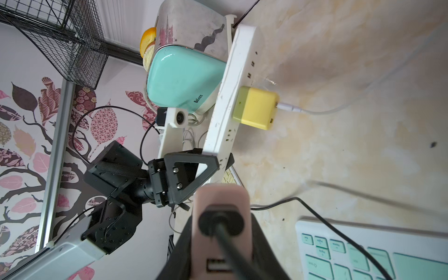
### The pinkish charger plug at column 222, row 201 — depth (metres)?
Around 0.071 m.

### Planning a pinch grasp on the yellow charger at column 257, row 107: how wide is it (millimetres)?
Around 46 mm.

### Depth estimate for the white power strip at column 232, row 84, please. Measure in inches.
Around 7.1 in.

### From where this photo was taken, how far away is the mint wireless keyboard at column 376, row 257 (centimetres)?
Around 14.4 cm.

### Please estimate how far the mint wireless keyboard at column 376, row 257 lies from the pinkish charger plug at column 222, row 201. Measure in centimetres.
Around 17.8 cm.

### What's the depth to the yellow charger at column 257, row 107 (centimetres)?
Around 17.2 cm.

